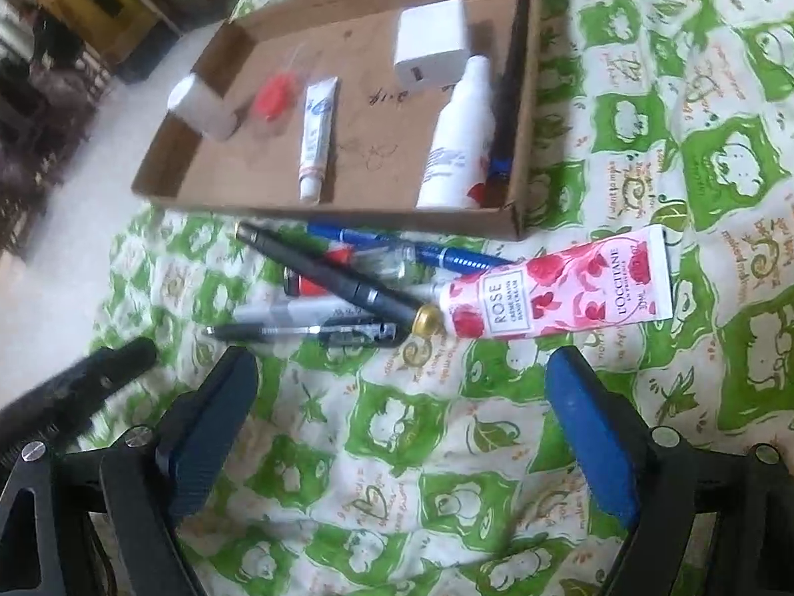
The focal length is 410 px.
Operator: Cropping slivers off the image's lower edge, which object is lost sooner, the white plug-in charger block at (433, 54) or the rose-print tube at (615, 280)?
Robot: the rose-print tube
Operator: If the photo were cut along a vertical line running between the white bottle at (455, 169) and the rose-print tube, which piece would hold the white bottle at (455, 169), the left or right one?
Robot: left
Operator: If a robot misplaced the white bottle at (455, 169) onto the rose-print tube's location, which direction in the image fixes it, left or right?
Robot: left
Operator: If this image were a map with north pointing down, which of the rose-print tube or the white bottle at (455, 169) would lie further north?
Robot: the rose-print tube
